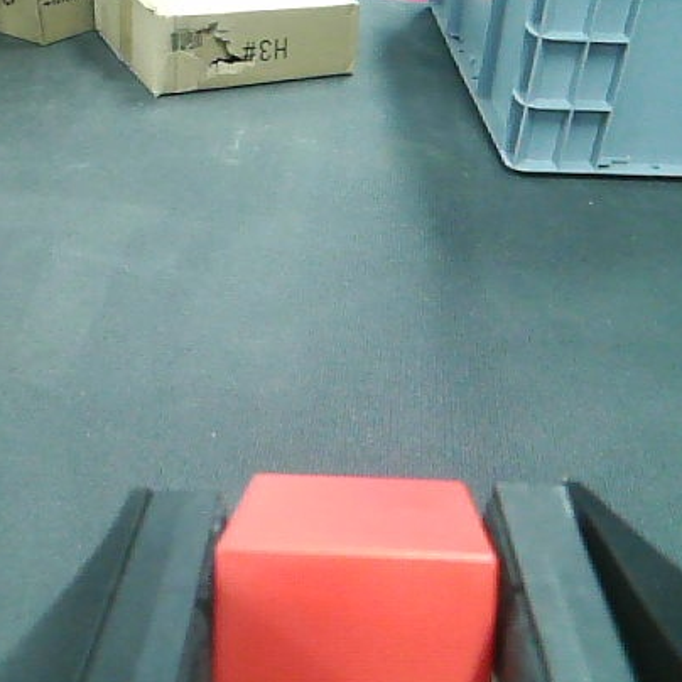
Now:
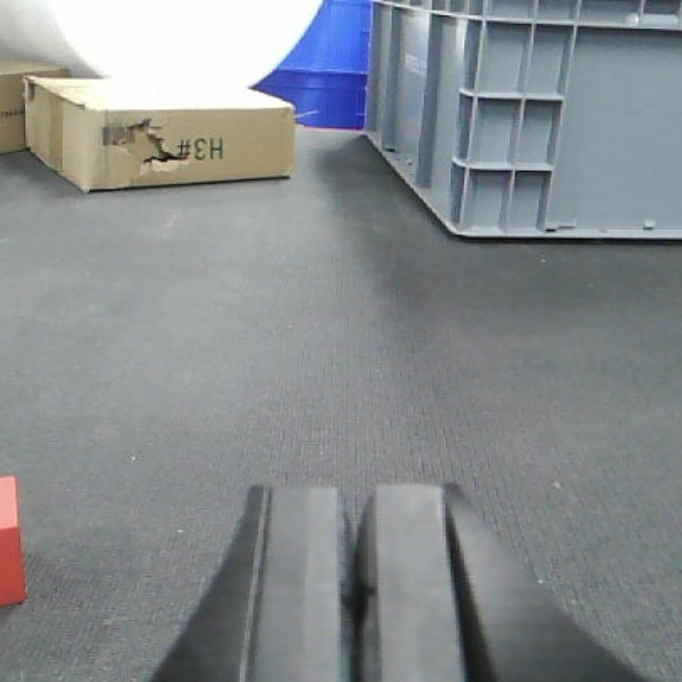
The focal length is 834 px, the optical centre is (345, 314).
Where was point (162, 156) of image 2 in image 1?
[228, 58]
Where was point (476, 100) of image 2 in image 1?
[541, 40]
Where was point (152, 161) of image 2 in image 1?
[219, 63]
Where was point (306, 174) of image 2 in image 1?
[369, 69]
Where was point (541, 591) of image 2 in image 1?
on the gripper
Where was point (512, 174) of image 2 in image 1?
[570, 114]
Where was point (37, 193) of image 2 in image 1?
[111, 97]
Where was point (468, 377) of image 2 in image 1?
[503, 352]
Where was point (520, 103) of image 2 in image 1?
[585, 46]
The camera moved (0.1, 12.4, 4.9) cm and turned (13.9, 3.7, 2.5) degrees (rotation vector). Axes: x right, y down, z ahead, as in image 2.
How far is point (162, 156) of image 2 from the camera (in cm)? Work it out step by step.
In image 1: (228, 58)
Lens distortion: small
With the camera's turn undone = (228, 58) rotated by (-13.9, -3.7, -2.5) degrees = (172, 273)
Shift in y = 273 - 156 = 117 px
Pixels from centre = 273 - 314 = -41 px
Depth = (focal length * move down - pixels from centre * move ahead) / shift = (834 * 12.4 - (-41) * 4.9) / 117 = (10341.6 - (-200.9)) / 117 = 10542.5 / 117 = 90.1 cm
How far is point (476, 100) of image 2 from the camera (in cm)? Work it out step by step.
In image 1: (541, 40)
Lens distortion: small
With the camera's turn undone = (541, 40) rotated by (-13.9, -3.7, -2.5) degrees = (470, 247)
Shift in y = 247 - 100 = 147 px
Pixels from centre = 247 - 314 = -67 px
Depth = (focal length * move down - pixels from centre * move ahead) / shift = (834 * 12.4 - (-67) * 4.9) / 147 = (10341.6 - (-328.3)) / 147 = 10669.9 / 147 = 72.6 cm
